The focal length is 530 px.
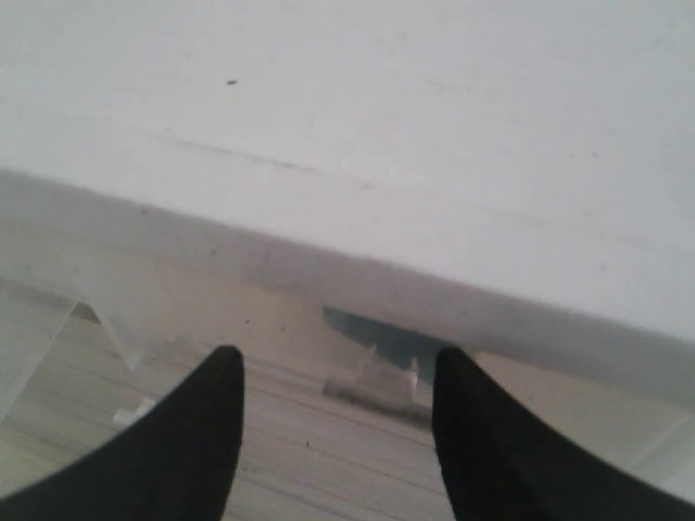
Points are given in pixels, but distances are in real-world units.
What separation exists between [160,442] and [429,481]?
243mm

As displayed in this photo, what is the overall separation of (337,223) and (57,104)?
7.9 centimetres

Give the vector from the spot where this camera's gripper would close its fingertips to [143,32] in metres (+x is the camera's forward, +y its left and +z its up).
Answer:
(0.033, 0.057, 0.091)

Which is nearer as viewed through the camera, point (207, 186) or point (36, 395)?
point (207, 186)

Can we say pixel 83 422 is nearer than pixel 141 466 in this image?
No

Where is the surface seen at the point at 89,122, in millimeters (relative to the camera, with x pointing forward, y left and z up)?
(121, 57, 26)

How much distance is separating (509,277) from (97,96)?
0.346 feet

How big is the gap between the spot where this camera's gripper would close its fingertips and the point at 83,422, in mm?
259

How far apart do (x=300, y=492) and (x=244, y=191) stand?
0.224 metres

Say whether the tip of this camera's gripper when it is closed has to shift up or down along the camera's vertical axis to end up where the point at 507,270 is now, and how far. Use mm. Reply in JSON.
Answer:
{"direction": "up", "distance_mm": 26}

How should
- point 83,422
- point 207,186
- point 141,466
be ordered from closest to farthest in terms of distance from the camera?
point 141,466 → point 207,186 → point 83,422

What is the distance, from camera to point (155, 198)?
0.104 m

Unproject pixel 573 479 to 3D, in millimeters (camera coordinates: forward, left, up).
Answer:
(69, -29, -31)

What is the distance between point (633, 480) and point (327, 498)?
0.233 meters

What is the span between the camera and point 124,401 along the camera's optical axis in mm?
323

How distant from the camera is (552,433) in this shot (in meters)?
0.081

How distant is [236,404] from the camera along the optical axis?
0.111 meters

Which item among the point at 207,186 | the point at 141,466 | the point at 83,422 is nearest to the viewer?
the point at 141,466

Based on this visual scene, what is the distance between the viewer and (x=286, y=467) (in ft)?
0.930

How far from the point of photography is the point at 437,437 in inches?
4.61

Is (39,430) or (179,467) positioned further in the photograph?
(39,430)

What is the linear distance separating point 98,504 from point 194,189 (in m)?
0.060

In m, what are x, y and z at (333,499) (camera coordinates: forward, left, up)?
(0.274, 0.006, -0.133)

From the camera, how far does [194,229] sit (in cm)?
10.4

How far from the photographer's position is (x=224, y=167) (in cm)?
11.0

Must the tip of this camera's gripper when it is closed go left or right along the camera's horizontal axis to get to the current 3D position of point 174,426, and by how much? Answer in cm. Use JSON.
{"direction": "left", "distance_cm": 2.6}

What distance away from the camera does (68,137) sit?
0.116 m
